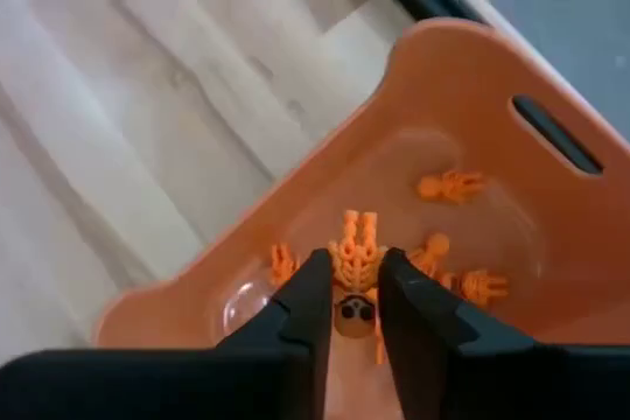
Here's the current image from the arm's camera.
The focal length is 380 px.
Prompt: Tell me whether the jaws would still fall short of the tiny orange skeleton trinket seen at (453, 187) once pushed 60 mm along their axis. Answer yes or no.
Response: yes

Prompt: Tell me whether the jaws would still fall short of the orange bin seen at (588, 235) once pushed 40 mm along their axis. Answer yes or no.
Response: yes

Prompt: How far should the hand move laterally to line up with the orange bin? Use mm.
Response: 106 mm right

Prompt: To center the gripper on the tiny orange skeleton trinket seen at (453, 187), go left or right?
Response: right

